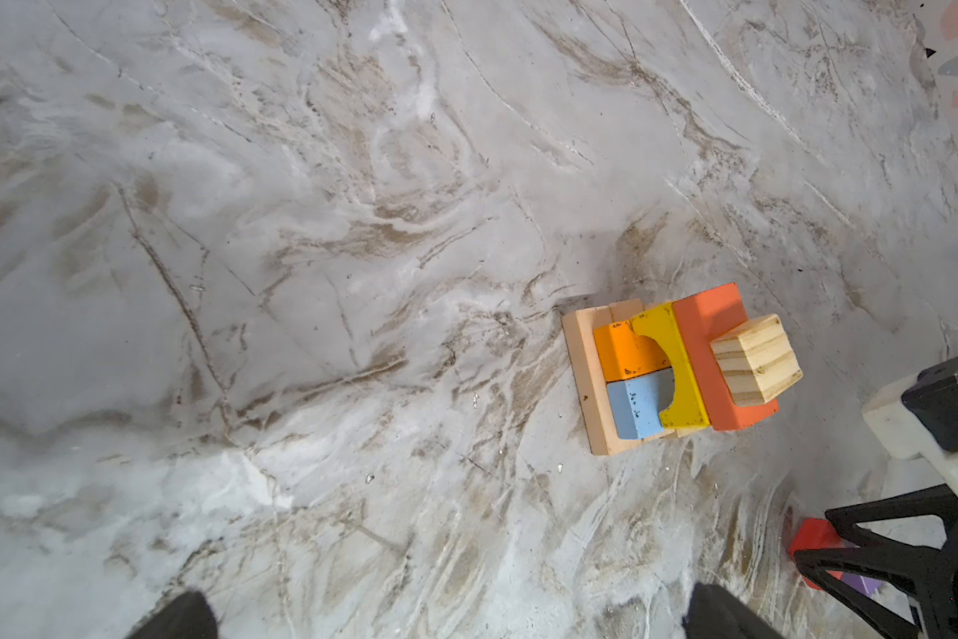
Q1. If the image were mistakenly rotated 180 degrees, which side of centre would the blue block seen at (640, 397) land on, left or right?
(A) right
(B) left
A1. (B) left

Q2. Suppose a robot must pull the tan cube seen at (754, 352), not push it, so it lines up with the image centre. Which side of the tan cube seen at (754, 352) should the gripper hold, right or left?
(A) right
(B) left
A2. (B) left

